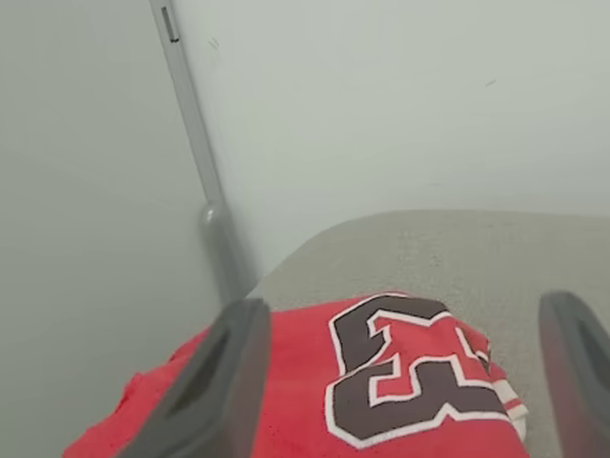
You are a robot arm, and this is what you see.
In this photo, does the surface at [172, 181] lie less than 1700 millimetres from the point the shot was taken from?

Yes

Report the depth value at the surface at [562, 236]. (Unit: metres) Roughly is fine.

0.44 metres

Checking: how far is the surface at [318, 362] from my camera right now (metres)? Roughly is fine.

0.30 metres

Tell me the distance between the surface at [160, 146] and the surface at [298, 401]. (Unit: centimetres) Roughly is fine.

53 centimetres

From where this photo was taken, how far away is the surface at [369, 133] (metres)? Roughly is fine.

0.71 metres

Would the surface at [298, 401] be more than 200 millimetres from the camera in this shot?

Yes

